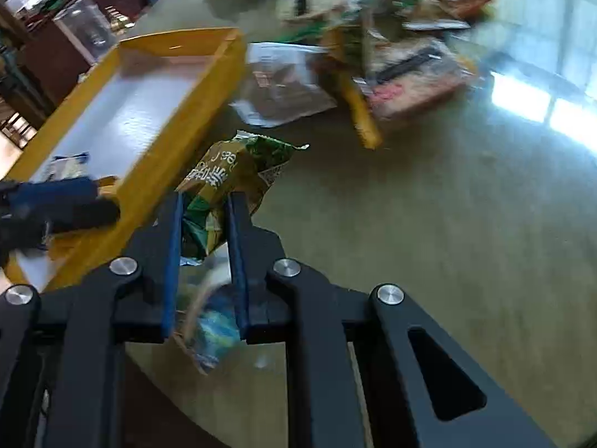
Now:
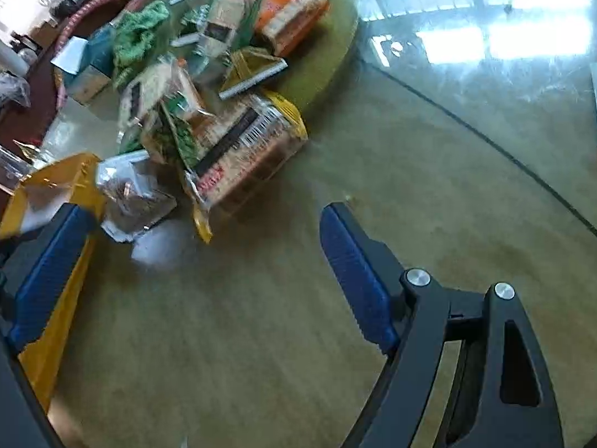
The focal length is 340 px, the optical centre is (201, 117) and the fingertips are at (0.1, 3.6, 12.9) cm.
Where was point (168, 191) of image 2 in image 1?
[326, 91]
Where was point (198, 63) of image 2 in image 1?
out of view
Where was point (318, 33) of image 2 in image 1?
[480, 15]
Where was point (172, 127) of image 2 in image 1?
[364, 32]
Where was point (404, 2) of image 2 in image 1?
[547, 27]
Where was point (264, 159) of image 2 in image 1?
[445, 92]
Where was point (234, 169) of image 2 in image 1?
[415, 89]
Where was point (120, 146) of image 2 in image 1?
[280, 34]
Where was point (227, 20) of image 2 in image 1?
out of view
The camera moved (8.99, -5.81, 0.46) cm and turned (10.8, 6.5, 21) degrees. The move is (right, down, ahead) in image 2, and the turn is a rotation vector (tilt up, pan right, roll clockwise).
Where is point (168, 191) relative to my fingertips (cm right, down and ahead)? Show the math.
Same point in image 1: (326, 91)
Lens distortion: small
Without the rotation = (326, 91) rotated by (-10.8, -6.5, -21) degrees = (278, 119)
Parallax in x = 278 - 168 = 110 px
Pixels from centre = 278 - 201 = 77 px
Depth = (focal length × move right - pixels from centre × move ahead) / parallax = (340 × 8.99 - 77 × 0.46) / 110 = (3056.6 - 35.42) / 110 = 3021.18 / 110 = 27.5 cm
Right of the camera ≈ -2.8 cm
Down from the camera ≈ 6.1 cm
From the fingertips = (right, down, depth) - fingertips = (-2.8, 6.1, 27.5) - (0.1, 3.6, 12.9) = (-2.9, 2.5, 14.6) cm
Is that point where the fingertips would close? no
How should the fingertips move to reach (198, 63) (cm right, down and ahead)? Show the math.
Same point in image 1: out of view, so can't triangulate
Depth by eye ≈ 34.7 cm
Right of the camera = (x - centre x) × depth / focal length = (198 - 201) × 34.7 / 340 = -0.3 cm
Down from the camera = (y - centre y) × depth / focal length = (63 - 117) × 34.7 / 340 = -5.5 cm
From the fingertips = (right, down, depth) - fingertips = (-0.3, -5.5, 34.7) - (0.1, 3.6, 12.9) = (-0.4, -9.1, 21.8) cm
Is that point where the fingertips would close? no
